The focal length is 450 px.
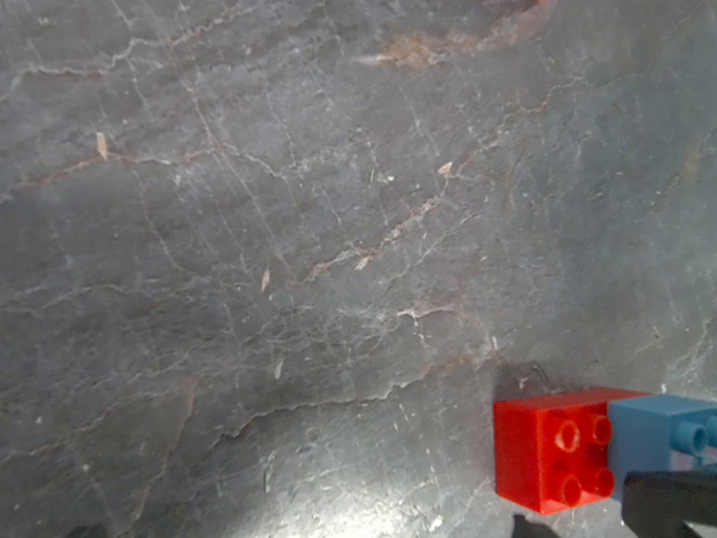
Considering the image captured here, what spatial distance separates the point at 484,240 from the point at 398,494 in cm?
8.9

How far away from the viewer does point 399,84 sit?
0.160 m

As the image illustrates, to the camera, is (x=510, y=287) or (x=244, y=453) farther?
(x=510, y=287)

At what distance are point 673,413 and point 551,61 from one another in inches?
5.17

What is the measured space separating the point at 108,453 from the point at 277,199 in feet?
0.258

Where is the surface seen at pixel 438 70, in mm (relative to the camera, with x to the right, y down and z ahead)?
(27, -65, 170)

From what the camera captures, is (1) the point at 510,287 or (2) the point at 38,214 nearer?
(2) the point at 38,214

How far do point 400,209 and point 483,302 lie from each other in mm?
45

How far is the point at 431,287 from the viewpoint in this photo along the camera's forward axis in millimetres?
159

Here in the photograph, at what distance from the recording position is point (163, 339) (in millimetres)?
113

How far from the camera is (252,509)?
0.119 metres

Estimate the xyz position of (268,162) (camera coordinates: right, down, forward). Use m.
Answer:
(-0.027, -0.029, 0.133)

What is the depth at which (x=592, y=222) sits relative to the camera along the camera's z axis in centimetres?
20.4

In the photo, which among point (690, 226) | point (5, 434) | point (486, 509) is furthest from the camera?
point (690, 226)

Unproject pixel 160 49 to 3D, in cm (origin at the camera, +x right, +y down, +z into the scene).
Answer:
(-5.4, -5.5, 12.1)

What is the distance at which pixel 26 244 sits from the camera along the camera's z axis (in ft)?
0.325

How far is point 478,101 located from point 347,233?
0.074 metres

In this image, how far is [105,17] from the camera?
0.114 meters

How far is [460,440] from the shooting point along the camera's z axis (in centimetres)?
15.8

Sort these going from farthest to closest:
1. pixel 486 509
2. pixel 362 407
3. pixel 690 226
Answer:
pixel 690 226, pixel 486 509, pixel 362 407

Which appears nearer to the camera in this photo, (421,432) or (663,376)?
(421,432)

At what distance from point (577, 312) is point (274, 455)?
0.135m

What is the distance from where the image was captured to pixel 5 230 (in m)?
0.097
